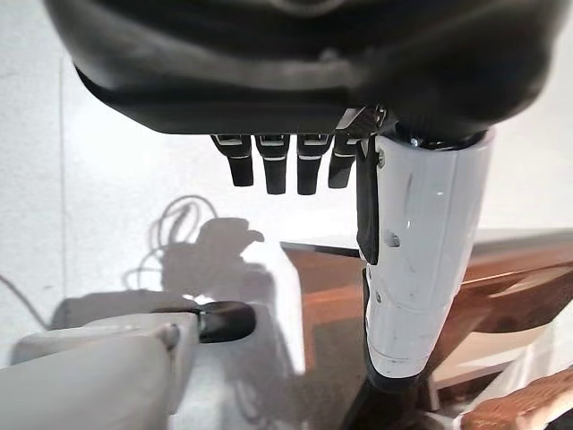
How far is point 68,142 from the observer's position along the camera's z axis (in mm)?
499

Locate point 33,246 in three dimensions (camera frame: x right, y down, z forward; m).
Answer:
(-0.403, 0.056, 0.448)

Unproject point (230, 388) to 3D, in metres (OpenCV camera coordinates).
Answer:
(-0.104, 0.293, 0.479)

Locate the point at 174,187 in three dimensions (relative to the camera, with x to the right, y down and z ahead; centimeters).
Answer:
(-21.8, -4.2, 52.9)

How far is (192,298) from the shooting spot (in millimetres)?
493

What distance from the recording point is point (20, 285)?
1.420 feet

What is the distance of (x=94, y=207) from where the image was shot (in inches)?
19.05

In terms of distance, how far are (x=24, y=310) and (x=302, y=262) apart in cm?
43.9

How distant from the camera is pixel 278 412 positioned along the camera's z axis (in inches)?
19.29

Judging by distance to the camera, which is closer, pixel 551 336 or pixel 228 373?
pixel 228 373

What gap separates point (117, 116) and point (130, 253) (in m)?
0.256

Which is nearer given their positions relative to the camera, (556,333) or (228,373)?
(228,373)

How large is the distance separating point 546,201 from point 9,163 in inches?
49.48

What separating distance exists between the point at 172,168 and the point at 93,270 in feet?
0.690

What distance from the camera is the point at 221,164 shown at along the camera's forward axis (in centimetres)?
56.9

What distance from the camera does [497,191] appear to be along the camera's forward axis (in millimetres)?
786

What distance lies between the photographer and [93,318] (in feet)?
1.468

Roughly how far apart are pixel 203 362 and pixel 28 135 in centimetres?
47.9

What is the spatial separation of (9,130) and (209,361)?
508mm

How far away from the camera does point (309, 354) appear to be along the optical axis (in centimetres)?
52.3

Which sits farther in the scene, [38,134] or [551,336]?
[551,336]
